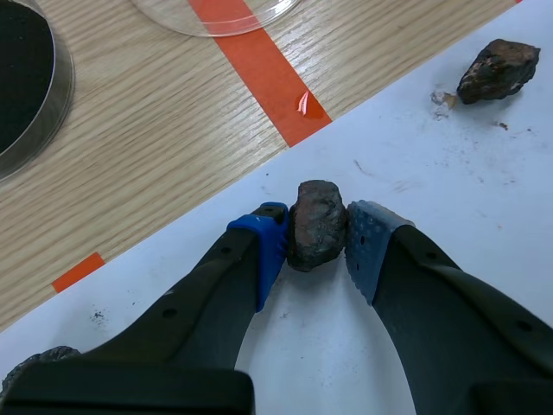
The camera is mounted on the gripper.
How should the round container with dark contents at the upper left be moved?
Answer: Keep it level to avoid spilling
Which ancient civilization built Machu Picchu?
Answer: Machu Picchu was built by the Inca civilization.
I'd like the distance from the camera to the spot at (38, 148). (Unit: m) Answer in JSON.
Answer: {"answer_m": 0.132}
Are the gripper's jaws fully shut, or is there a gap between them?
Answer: Partly open, with a gap
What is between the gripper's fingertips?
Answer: A dark brown, rock-like lump
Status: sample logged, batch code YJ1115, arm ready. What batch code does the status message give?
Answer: YJ1115
